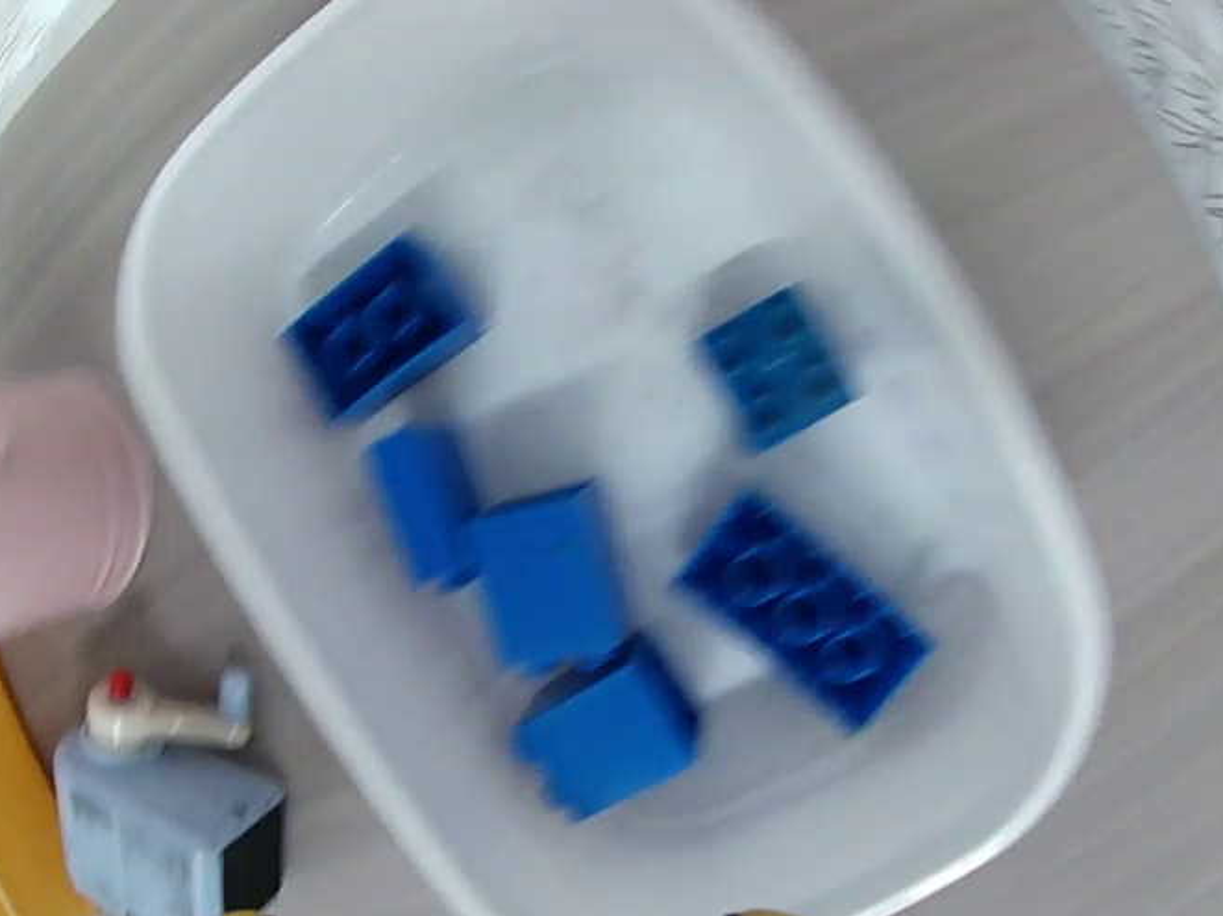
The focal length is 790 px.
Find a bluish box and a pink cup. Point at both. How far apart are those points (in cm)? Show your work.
Bluish box: at (609, 728), depth: about 19.1 cm
Pink cup: at (13, 485), depth: about 19.4 cm
Gap across the image: about 18.4 cm
Depth gap = 19.4 - 19.1 = 0.3 cm
Distance = sqrt(gap across the image^2 + depth gap^2) = sqrt(18.4^2 + 0.3^2) = 18.4 cm
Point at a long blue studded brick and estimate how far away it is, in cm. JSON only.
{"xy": [759, 569], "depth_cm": 18.2}
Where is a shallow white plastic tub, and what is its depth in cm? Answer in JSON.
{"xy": [646, 165], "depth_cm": 18.5}
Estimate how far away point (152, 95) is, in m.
0.23
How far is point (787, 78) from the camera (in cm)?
11.8
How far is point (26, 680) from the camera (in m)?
0.30
